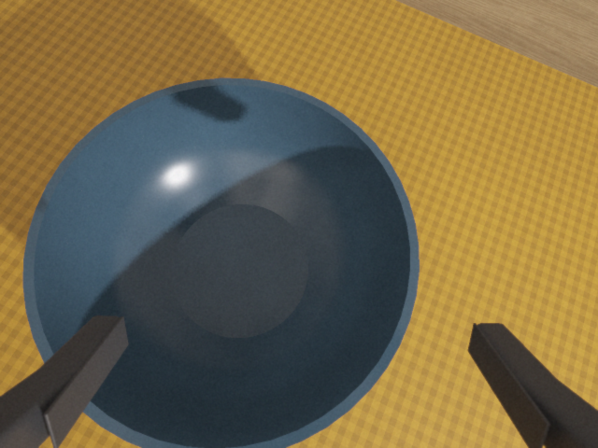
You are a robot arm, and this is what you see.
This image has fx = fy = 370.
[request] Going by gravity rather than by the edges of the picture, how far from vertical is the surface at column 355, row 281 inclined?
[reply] 41 deg
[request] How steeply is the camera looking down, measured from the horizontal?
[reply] 72 deg
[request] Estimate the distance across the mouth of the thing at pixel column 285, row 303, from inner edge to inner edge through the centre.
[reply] 16.1 cm
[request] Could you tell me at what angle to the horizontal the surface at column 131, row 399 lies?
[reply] 77 deg
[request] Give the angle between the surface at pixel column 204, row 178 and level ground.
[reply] 42 deg
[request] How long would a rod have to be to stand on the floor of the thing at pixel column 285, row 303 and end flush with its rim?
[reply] 6.5 cm
